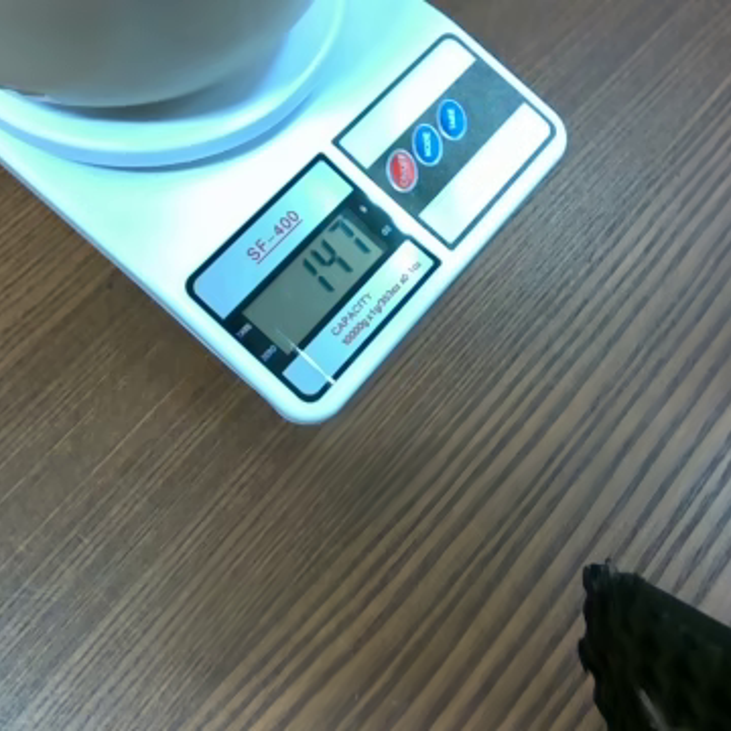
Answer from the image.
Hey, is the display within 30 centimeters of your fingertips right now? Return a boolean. True
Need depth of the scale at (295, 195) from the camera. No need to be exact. Somewhere near 22 centimeters.
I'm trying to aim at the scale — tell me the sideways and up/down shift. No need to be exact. 0 centimeters right and 3 centimeters up in the gripper's own frame.
